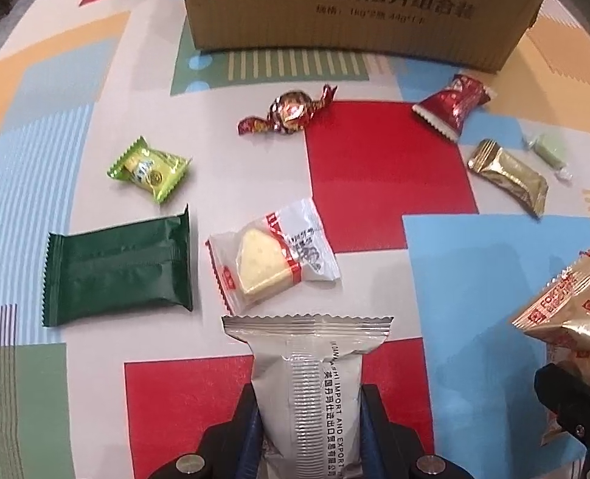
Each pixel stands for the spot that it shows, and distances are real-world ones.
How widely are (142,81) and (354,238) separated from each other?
189 mm

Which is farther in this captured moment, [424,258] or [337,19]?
[337,19]

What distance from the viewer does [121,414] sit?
15.8cm

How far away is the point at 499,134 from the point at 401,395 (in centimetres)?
18.8

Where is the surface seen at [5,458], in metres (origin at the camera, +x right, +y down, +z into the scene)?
(-0.176, 0.118, 0.142)

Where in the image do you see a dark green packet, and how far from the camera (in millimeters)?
[119, 269], 176 millimeters

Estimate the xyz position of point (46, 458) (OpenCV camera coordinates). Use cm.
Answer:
(-14.0, 11.2, 14.5)

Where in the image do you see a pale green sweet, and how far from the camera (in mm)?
(550,151), 213 mm

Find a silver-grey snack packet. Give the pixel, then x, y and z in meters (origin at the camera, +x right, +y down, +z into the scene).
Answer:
[307, 380], at (0.003, 0.037, 0.094)

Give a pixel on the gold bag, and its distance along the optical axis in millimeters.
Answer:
(587, 312), 108 millimeters

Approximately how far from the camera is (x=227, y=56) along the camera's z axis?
0.809 feet

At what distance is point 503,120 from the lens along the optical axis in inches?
9.15

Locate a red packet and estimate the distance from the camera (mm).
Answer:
[450, 106], 211 mm

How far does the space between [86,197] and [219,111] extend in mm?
97

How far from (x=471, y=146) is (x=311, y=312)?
5.94 inches

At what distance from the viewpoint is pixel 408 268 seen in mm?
188

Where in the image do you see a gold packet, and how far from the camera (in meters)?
(508, 175), 0.202 meters

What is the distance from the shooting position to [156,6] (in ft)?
0.92

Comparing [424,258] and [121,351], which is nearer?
[121,351]

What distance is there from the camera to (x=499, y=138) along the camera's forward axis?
22.5 centimetres

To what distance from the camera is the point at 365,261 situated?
0.620ft

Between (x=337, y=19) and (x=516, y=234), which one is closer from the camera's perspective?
(x=516, y=234)

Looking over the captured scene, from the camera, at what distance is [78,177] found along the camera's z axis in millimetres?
210
